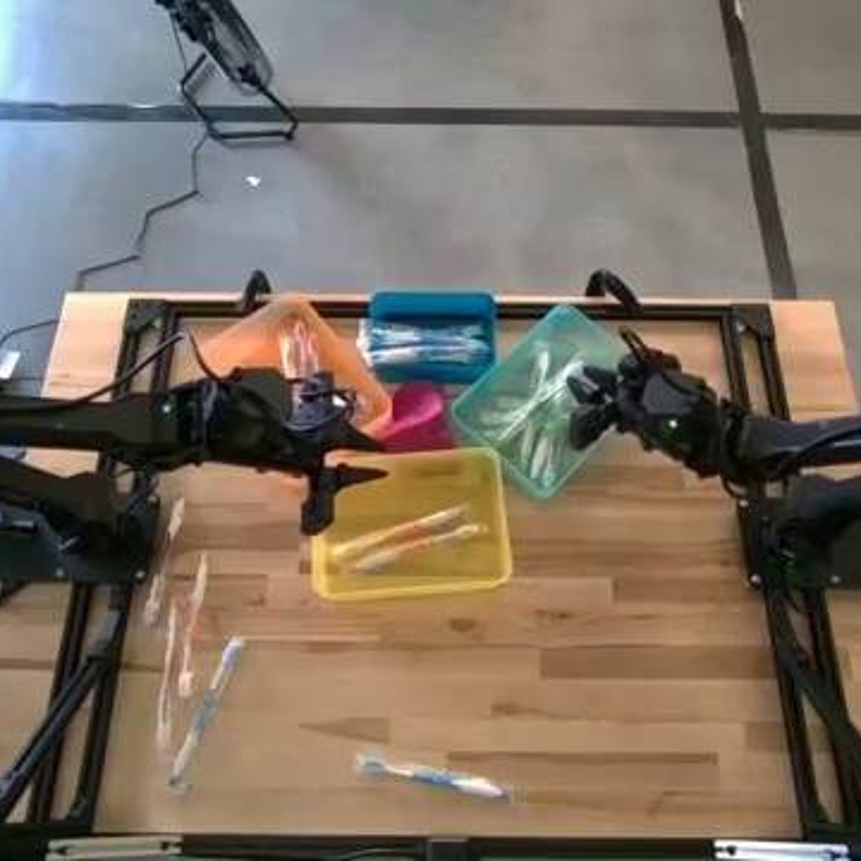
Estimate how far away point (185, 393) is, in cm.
78.0
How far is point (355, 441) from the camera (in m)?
0.88
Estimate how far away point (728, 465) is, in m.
0.84
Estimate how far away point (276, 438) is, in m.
0.80
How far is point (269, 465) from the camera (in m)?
0.81
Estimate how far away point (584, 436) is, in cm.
91.9
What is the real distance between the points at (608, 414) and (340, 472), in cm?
34.3
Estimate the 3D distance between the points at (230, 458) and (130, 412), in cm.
10.9
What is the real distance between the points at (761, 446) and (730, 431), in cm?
4.6
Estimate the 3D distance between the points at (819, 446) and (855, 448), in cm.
3.4
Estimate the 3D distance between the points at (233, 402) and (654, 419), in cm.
49.1
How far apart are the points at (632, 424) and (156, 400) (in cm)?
54.8
